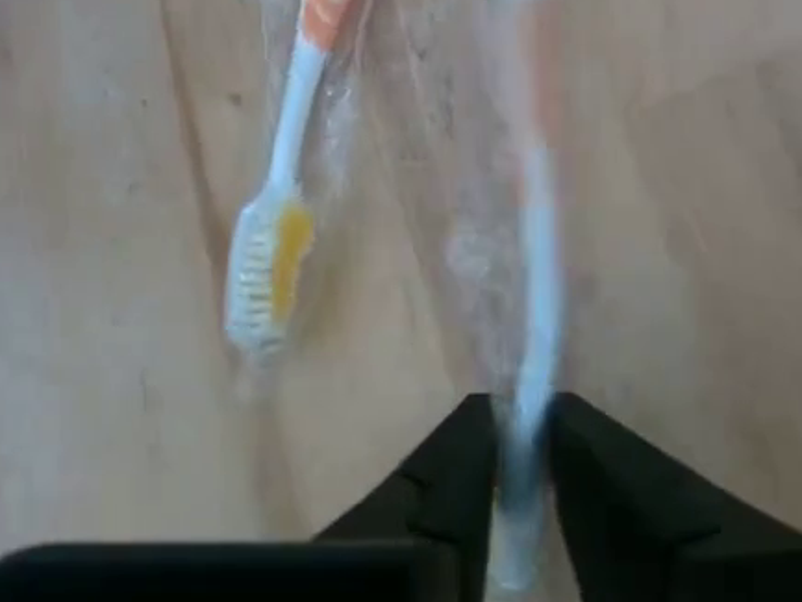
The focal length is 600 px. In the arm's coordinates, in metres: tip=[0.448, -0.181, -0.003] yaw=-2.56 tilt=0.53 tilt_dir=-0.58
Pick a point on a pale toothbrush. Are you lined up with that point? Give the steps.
Pale toothbrush: at (523, 456)
Spot straight below the gripper: (518, 414)
Gap right in the image: about 0.002 m
Gap up in the image: about -0.006 m
Image right, in the arm's axes = (cos(yaw), sin(yaw)) = (cos(-2.56), sin(-2.56)) = (-0.836, -0.549)
Image up, in the arm's axes = (-sin(yaw), cos(yaw)) = (0.549, -0.836)
Move = gap right * image right + gap up * image up = 0.002 * (-0.836, -0.549) + (-0.006) * (0.549, -0.836) = (-0.005, 0.004) m
Target = tip + move = (0.448, -0.181) + (-0.005, 0.004) = (0.443, -0.177) m
Length of the move = sqrt((-0.005)^2 + 0.004^2) = 0.006 m
Lined up (within 0.02 m)? 0.006 < 0.02, so yes
